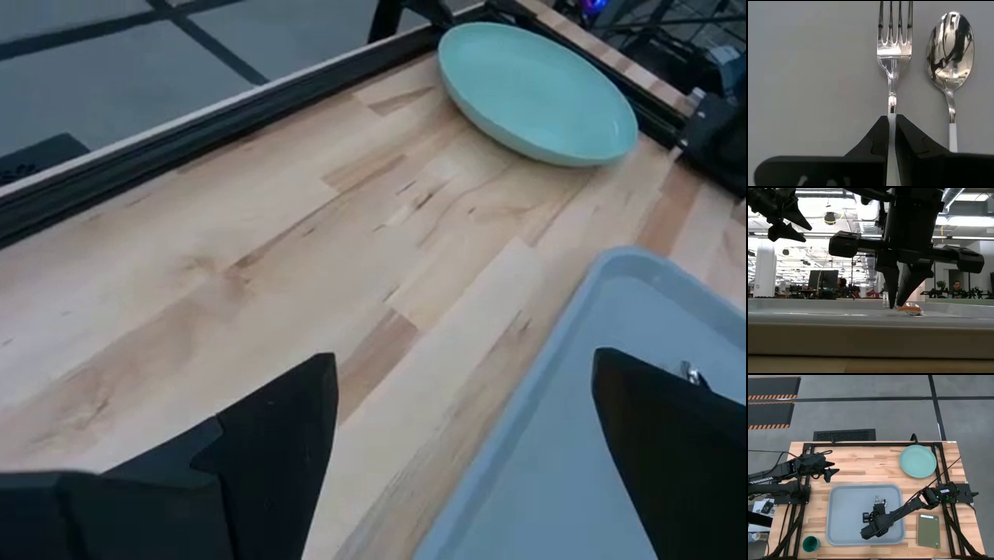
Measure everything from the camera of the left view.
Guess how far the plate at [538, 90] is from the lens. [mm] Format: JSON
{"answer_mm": 621}
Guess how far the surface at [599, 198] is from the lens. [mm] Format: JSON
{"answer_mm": 523}
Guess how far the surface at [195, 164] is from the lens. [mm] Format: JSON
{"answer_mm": 408}
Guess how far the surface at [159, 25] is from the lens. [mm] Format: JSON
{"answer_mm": 2044}
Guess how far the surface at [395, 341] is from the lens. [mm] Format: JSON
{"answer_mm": 357}
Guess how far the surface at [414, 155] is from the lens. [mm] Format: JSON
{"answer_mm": 486}
